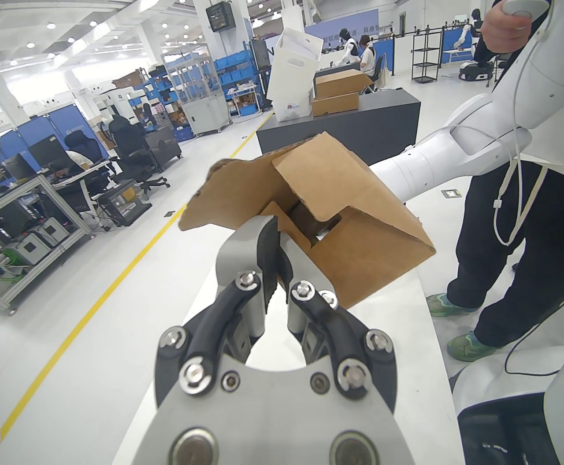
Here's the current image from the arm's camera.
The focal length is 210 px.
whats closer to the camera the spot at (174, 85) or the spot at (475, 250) the spot at (475, 250)
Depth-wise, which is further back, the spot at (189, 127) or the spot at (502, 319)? the spot at (189, 127)
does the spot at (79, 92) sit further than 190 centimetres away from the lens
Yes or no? yes
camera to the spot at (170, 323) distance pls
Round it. approx. 136 centimetres
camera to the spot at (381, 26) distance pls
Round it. approx. 492 centimetres
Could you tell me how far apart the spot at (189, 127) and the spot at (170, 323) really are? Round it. approx. 553 centimetres
